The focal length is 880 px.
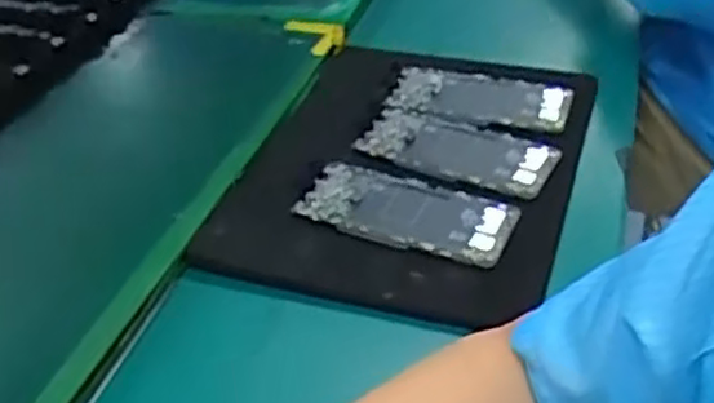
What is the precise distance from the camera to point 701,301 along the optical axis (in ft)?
1.002

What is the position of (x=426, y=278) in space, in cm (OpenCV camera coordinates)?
(4.7, 5.2, 59.6)

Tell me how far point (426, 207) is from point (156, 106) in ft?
1.006

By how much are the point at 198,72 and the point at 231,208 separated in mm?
241

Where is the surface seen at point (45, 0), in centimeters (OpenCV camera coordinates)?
(-32.5, -21.0, 91.2)

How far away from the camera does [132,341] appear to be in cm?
56.0

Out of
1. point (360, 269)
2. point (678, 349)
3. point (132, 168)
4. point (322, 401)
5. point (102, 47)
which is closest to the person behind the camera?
point (678, 349)

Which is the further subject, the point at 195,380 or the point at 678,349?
the point at 195,380

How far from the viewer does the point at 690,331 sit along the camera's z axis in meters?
0.309

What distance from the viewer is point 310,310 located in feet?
1.936

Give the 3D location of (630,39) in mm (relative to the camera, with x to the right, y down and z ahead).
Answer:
(267, -158, 862)

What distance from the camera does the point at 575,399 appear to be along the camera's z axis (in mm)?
383

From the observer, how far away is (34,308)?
60.9cm

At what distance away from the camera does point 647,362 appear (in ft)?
1.089

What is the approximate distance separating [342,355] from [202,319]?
9.9 cm

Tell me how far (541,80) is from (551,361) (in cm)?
42.4

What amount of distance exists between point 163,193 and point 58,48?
21.5cm

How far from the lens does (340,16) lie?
0.890m

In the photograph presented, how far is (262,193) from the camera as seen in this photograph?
65.2cm

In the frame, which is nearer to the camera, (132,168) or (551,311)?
(551,311)

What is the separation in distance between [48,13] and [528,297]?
0.582 meters

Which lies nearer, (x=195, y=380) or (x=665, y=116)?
(x=195, y=380)

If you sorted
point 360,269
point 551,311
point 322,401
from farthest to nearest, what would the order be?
point 360,269 → point 322,401 → point 551,311
